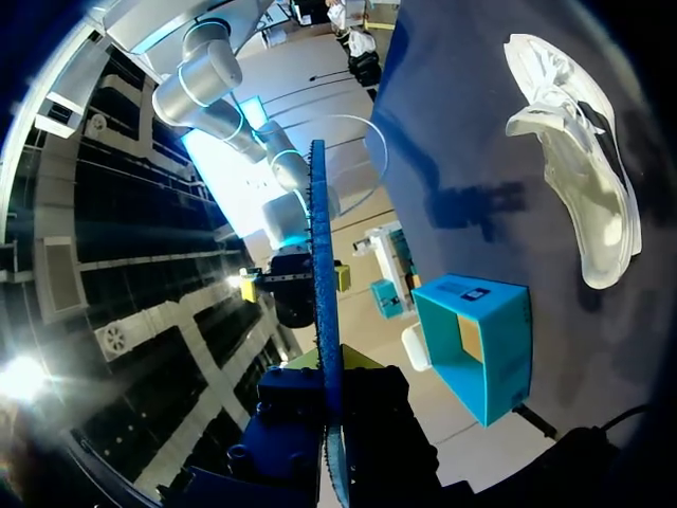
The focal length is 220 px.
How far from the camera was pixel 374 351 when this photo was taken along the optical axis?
256.1 cm

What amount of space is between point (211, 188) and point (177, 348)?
381.5 centimetres

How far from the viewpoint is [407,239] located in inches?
36.95

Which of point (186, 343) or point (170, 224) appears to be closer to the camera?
point (186, 343)

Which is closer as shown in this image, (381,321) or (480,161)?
(480,161)

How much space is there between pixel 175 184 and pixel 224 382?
5233 mm

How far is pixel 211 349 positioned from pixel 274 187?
441.9cm

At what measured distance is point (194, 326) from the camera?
13.479 feet

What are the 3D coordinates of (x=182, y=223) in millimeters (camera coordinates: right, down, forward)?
(-3891, -903, 4663)

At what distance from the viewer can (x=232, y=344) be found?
16.394 feet

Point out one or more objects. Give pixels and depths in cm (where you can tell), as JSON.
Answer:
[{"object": "insole", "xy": [323, 286], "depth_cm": 8.1}, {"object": "shoe", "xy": [578, 160]}]

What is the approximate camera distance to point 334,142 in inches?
78.81

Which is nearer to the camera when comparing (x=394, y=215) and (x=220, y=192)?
(x=220, y=192)

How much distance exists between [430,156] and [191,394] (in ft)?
17.043

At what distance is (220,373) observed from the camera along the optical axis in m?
4.248

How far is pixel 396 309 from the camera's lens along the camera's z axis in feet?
5.954

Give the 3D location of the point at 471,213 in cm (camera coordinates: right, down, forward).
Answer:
(30.7, -10.5, 43.5)

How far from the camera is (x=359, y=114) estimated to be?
195.7 cm
